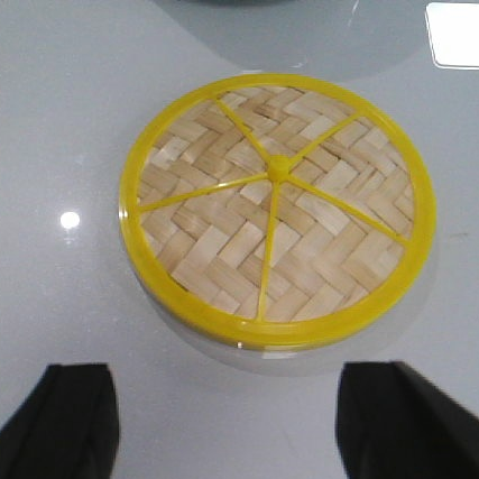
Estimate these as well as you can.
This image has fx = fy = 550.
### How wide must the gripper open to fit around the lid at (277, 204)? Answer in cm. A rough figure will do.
22 centimeters

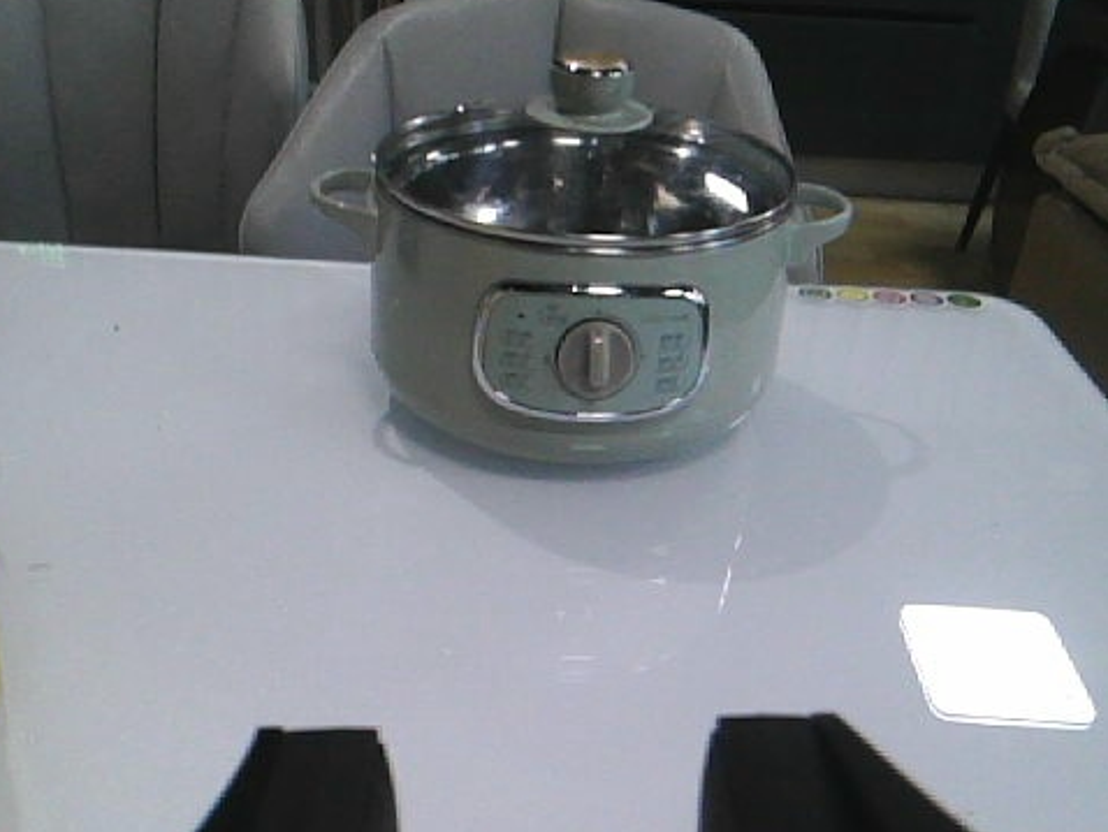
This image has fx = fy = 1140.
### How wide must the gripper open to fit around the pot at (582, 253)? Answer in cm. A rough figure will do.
25 centimeters

